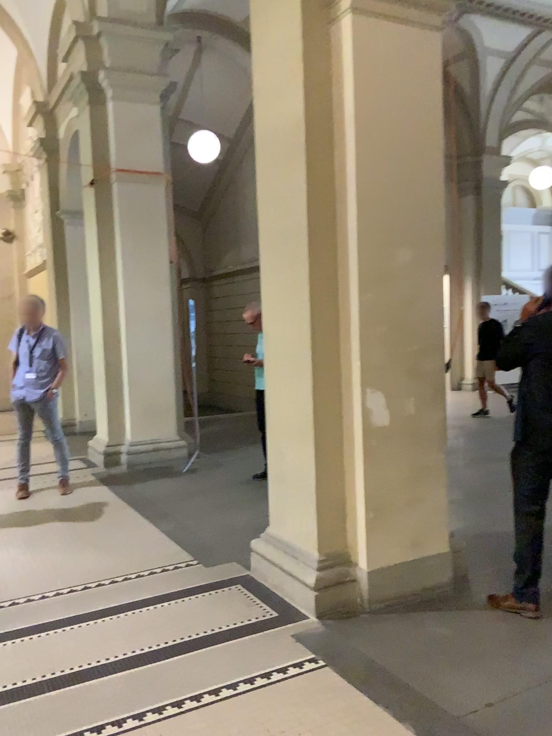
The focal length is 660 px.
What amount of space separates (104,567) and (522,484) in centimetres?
252

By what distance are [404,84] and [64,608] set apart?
3291 mm

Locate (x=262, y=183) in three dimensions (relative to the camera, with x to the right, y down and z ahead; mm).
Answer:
(-77, -1036, 3716)

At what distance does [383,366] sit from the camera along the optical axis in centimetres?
343

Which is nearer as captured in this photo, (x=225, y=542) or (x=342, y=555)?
(x=342, y=555)

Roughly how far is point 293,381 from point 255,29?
198 cm

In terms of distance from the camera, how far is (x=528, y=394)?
130 inches

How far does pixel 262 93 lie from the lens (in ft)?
12.0

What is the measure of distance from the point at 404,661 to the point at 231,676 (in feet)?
2.50

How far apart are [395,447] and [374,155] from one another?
4.93 ft

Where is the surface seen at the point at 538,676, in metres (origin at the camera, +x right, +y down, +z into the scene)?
(1.09, 1.29, 2.76)

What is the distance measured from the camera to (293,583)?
3.60 meters

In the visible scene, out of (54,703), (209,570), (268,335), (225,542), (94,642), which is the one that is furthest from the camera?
(225,542)

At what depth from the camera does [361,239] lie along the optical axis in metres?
3.36

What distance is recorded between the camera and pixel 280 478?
3.71 metres

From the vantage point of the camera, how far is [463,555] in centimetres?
408

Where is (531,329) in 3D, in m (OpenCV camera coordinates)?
(1.27, -0.19, 3.29)

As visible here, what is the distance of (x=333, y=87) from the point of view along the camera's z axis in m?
3.33

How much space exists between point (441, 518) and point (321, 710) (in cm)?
145

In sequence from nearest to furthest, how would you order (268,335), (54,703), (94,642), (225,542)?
(54,703) < (94,642) < (268,335) < (225,542)

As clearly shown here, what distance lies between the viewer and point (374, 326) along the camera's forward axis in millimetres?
3407

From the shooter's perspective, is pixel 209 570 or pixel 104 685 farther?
pixel 209 570
